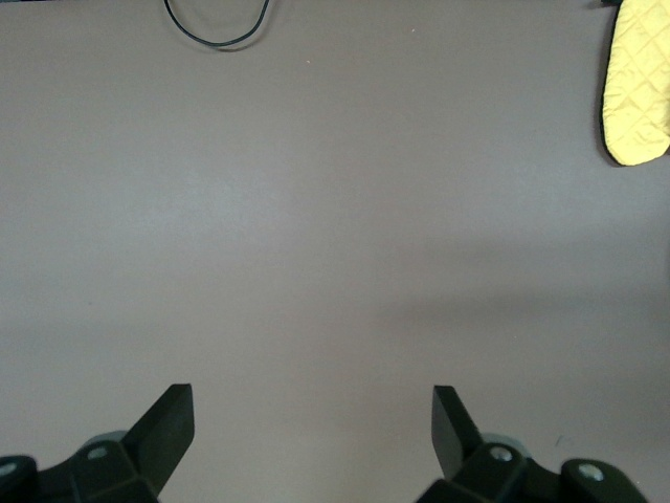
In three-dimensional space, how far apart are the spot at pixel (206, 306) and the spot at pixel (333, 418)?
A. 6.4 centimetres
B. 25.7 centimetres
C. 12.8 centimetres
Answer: B.
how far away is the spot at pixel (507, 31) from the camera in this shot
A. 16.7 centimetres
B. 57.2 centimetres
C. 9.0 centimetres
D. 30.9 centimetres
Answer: B.
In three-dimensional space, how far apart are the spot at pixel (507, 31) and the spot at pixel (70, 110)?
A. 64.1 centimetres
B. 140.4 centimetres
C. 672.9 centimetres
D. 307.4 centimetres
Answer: A.
